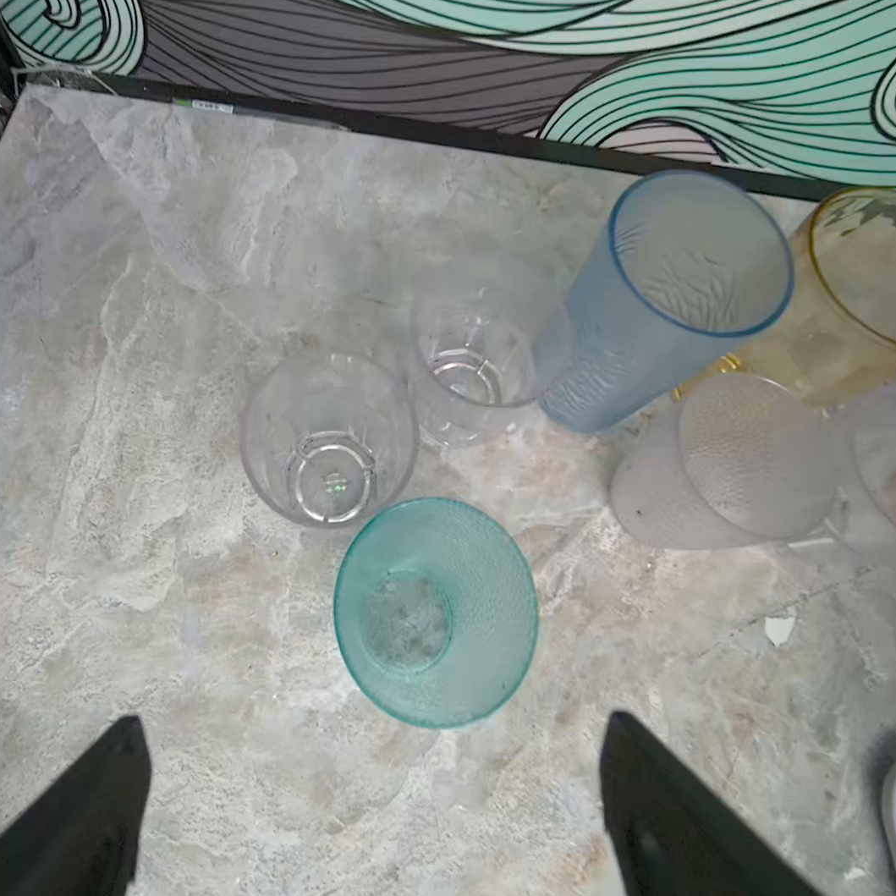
What is the projected distance from the fingertips to the frosted tumbler at (644, 331) along the approach direction? Answer: 180 mm ahead.
What is the projected distance from the fingertips to the teal tumbler at (435, 606) along the approach direction? Answer: 186 mm ahead.
how far left or right do the fingers have to go to be in line with the teal tumbler at (435, 606) Answer: I'd say 37 mm right.
The frosted tumbler at (644, 331) is the target. How far do I shift sideways and vertically to align? Answer: Move 123 mm right and 3 mm up to align with the frosted tumbler at (644, 331).
